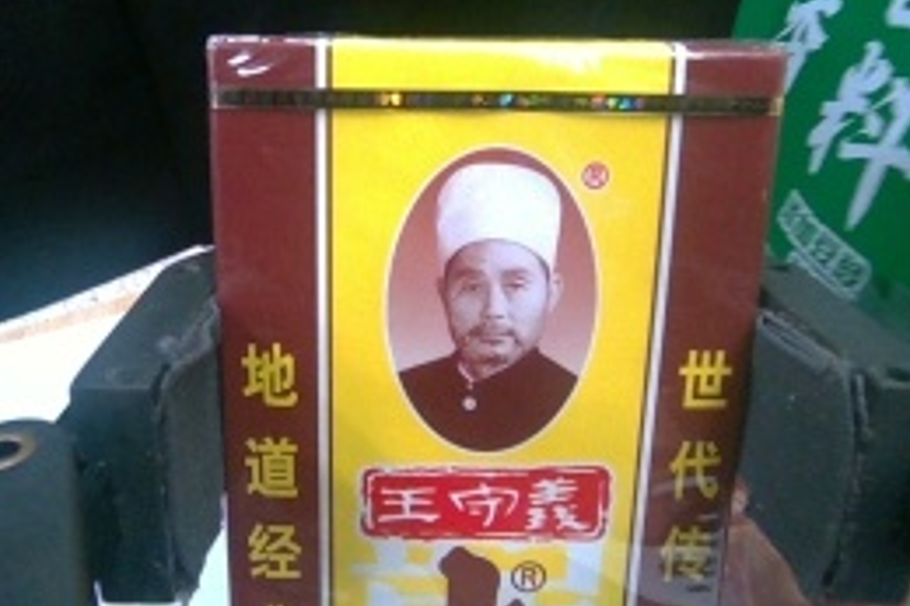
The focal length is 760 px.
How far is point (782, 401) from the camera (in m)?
0.078
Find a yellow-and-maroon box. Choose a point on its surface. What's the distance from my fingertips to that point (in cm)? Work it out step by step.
Where the fingertips would meet: at (464, 313), depth ≈ 11.2 cm
Yellow-and-maroon box: at (491, 194), depth ≈ 7.9 cm
Forward = object depth - fingertip depth = 7.9 - 11.2 = -3.3 cm
Right of the fingertips ≈ 0.0 cm
Down from the fingertips ≈ -1.5 cm
Straight-line distance = √(forward² + right² + down²) = √((-3.3)² + 0.0² + (-1.5)²) = 3.6 cm
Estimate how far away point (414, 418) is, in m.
0.084
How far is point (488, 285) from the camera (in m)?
0.081
